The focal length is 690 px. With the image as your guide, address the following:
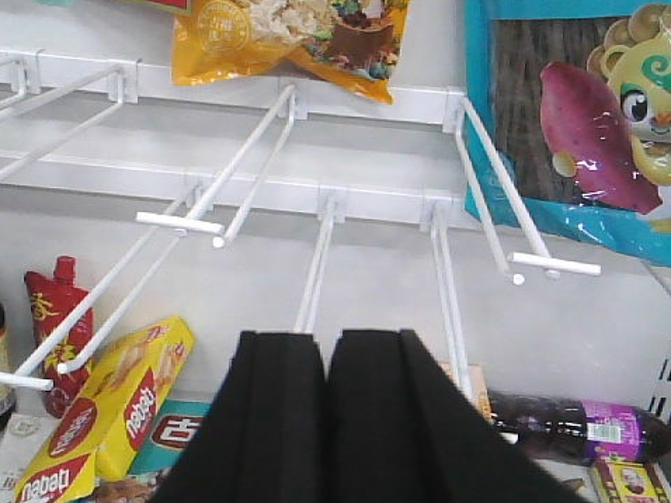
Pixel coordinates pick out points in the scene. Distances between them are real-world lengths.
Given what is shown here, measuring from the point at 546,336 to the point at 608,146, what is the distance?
28.2 centimetres

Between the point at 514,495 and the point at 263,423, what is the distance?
0.109 ft

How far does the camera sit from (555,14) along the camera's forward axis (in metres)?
0.467

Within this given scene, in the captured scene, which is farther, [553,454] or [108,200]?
[553,454]

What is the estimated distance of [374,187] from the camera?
62.2 centimetres

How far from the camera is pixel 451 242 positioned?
660 mm

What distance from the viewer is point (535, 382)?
2.423ft

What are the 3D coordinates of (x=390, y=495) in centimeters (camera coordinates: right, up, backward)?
(0.6, -2.8, -8.3)

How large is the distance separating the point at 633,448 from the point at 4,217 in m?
0.650

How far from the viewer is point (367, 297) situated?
2.287 feet

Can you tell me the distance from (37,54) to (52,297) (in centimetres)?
23.7

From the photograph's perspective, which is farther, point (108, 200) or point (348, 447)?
point (108, 200)

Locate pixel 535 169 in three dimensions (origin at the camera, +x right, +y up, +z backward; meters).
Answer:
(0.149, 0.062, -0.520)

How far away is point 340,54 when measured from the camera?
52.1 centimetres

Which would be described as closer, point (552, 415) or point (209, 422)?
point (209, 422)

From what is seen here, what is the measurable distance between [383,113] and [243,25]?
143mm

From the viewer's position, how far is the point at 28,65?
1.884 feet

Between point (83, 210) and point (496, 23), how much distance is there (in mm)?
413

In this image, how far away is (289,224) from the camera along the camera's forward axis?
66.0cm

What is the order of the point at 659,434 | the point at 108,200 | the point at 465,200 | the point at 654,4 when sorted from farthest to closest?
the point at 659,434, the point at 108,200, the point at 465,200, the point at 654,4

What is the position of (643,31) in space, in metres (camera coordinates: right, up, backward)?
(0.198, 0.142, -0.444)

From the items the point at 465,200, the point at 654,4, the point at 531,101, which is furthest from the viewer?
the point at 465,200

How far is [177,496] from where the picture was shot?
78 mm
